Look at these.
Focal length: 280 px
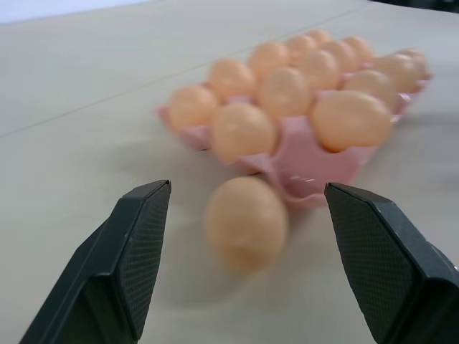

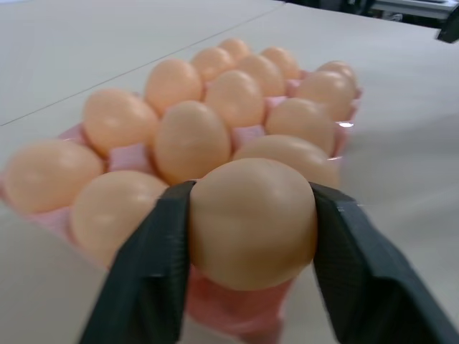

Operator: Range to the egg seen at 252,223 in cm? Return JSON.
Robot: {"value_cm": 8}
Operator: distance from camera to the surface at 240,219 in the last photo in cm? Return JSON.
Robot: {"value_cm": 8}
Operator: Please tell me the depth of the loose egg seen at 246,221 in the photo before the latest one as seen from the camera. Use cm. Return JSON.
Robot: {"value_cm": 12}
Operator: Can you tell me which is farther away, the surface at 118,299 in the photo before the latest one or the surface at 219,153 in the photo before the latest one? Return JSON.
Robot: {"value": "surface at 219,153 in the photo before the latest one"}
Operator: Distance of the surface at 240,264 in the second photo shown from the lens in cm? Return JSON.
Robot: {"value_cm": 8}
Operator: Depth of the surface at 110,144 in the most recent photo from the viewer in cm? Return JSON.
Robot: {"value_cm": 16}
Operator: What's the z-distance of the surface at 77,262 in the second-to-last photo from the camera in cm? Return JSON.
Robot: {"value_cm": 6}
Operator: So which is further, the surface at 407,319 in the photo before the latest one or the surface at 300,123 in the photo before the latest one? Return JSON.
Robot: {"value": "surface at 300,123 in the photo before the latest one"}
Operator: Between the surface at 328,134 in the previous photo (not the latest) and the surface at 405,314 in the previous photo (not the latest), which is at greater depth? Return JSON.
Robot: {"value": "surface at 328,134 in the previous photo (not the latest)"}
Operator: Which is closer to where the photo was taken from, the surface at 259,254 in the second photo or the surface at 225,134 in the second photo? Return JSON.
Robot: {"value": "surface at 259,254 in the second photo"}
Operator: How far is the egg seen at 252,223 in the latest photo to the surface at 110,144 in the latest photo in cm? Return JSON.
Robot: {"value_cm": 12}
